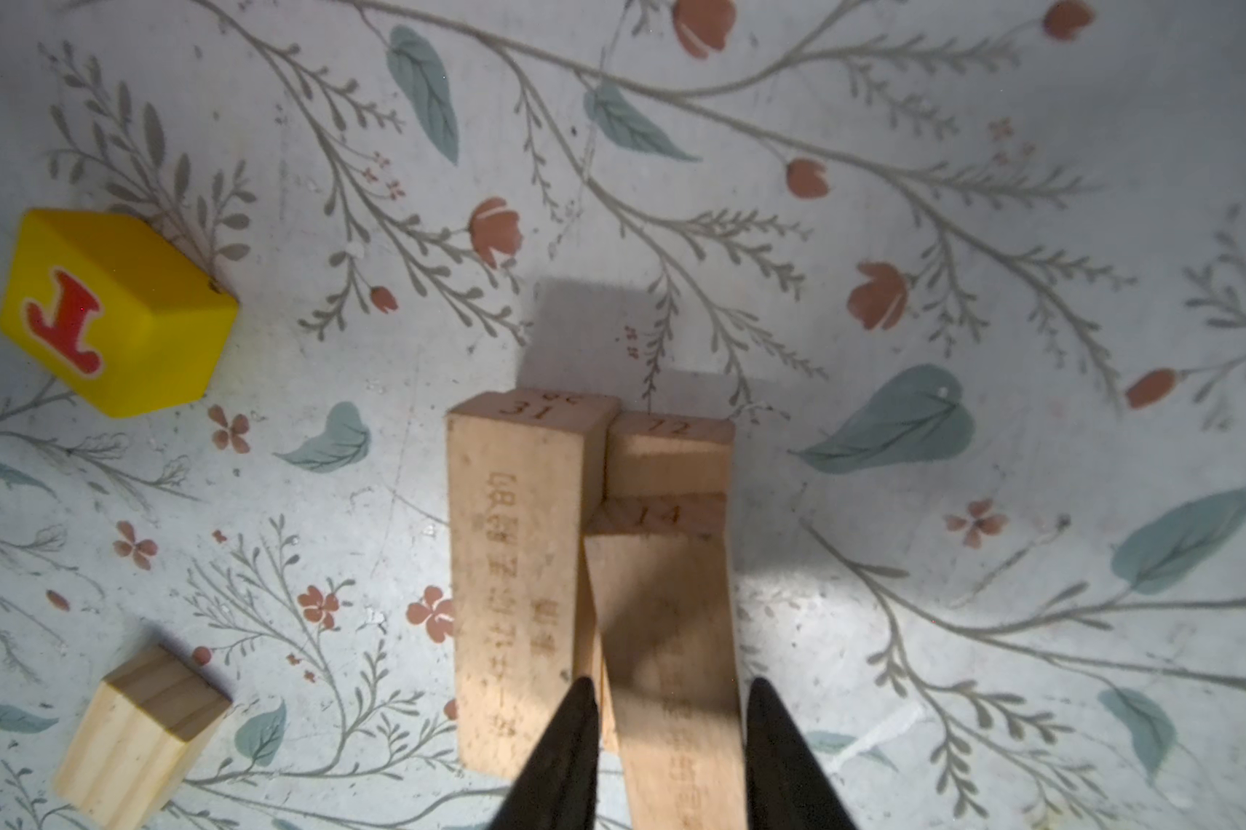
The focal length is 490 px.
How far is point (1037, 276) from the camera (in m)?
0.089
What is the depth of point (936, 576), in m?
0.108
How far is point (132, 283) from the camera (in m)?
0.098
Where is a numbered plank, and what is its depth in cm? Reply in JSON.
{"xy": [525, 441], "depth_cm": 8.1}
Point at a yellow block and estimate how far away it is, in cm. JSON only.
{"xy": [117, 313], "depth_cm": 9.7}
